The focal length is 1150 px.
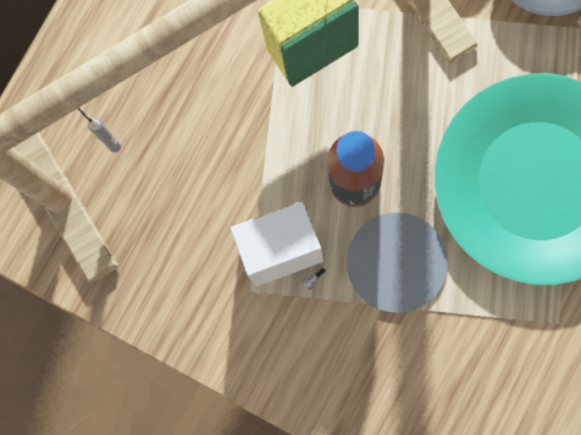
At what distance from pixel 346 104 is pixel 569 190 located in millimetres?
215

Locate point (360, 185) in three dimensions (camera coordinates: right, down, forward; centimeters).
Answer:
(5.7, -2.6, 93.5)

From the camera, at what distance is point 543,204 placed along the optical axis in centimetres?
101.8

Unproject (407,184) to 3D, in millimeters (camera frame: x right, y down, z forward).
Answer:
(105, -30, 1032)

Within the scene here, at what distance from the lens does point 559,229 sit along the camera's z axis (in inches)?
39.93

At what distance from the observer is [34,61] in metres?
1.070

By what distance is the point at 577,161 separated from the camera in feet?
3.356

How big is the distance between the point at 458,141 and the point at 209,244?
24.1 centimetres

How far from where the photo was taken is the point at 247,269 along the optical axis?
937mm

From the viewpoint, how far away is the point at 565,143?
102.6cm

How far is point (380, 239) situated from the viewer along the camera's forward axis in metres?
1.021

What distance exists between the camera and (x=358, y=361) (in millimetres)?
1011

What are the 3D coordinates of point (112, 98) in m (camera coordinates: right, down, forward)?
(-0.163, -0.110, 1.060)

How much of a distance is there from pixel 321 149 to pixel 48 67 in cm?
26.6

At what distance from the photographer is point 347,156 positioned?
90.0 centimetres
